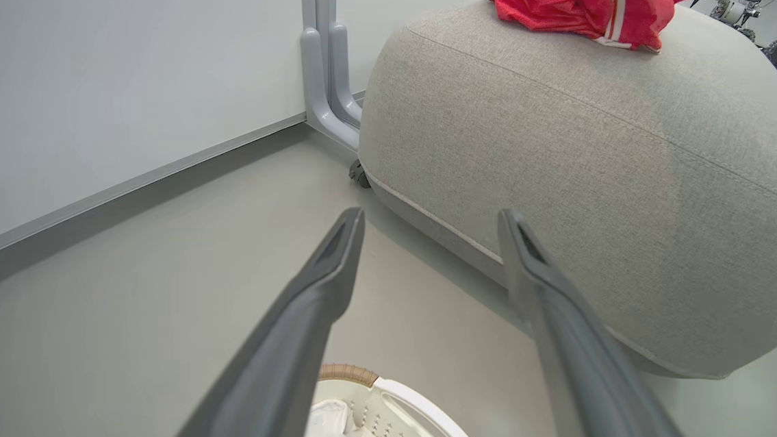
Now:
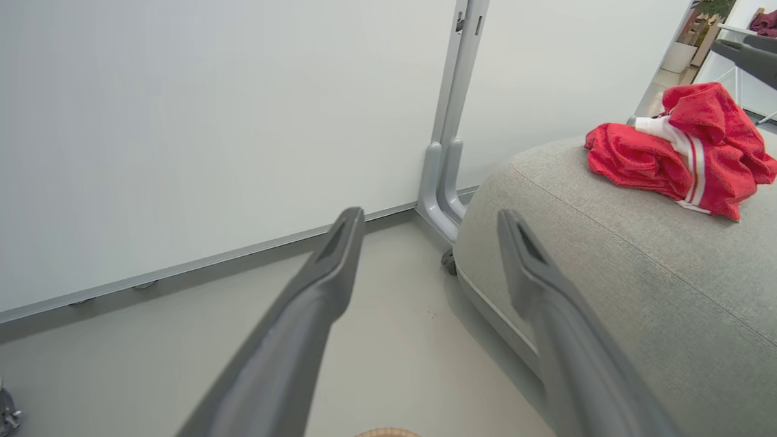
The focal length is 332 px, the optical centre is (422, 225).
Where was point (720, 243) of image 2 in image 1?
[647, 74]
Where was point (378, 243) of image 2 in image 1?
[271, 170]
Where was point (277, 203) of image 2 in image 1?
[106, 134]
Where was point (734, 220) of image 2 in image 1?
[655, 50]
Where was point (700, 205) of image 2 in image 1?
[620, 38]
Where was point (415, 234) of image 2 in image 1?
[312, 152]
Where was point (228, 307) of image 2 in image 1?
[82, 285]
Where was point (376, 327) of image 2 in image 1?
[288, 262]
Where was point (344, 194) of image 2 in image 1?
[203, 111]
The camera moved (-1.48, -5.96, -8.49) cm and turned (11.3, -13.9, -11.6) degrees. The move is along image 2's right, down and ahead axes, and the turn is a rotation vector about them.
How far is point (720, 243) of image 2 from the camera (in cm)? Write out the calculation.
In image 1: (647, 74)
Lens distortion: too large to triangulate
Depth ≈ 37.6 cm
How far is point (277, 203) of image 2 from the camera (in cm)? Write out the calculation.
In image 1: (106, 134)
Lens distortion: too large to triangulate
Depth ≈ 62.3 cm
